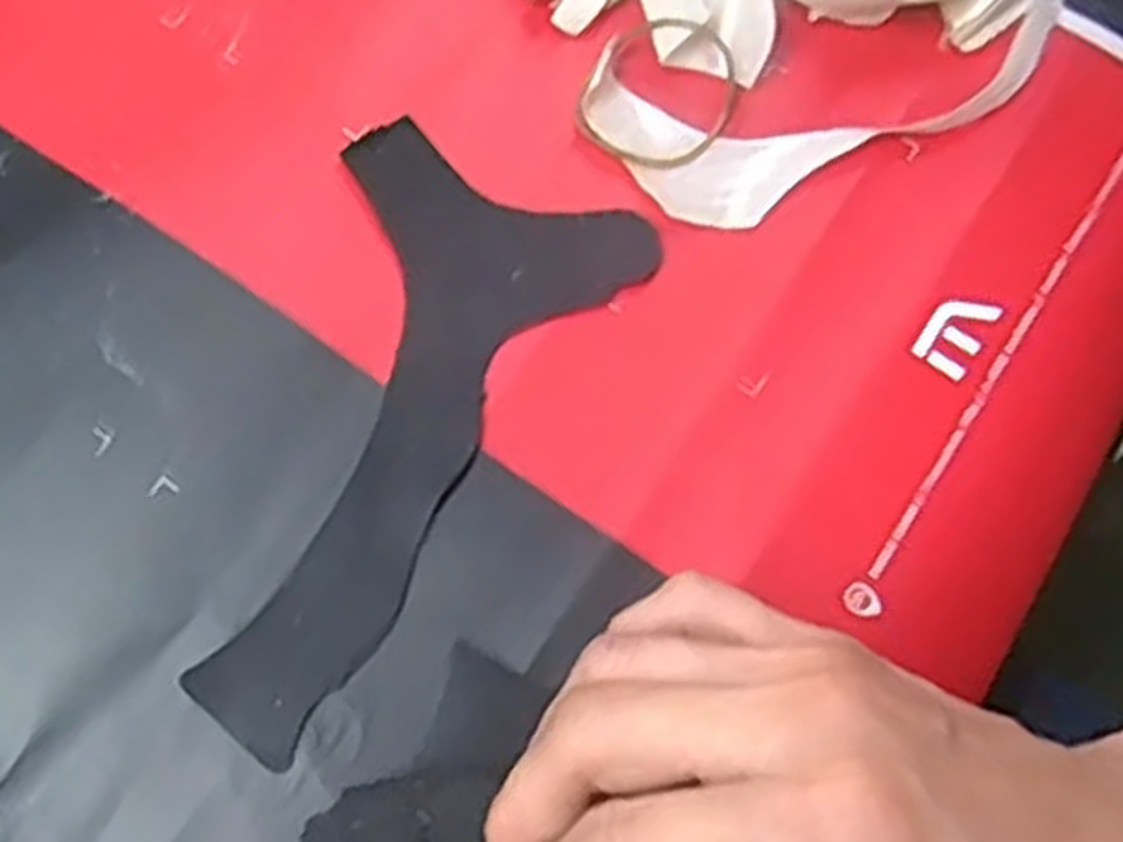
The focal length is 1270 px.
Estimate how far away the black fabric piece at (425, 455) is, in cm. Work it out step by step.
Endpoints: (631, 211), (238, 745)
Real size ≈ 18.9 cm
Size in the image = √((631 − 238)² + (745 − 211)²) = 663 px
Depth = focal length × real size / size in the image = 1270 × 18.9 / 663 = 36.2 cm
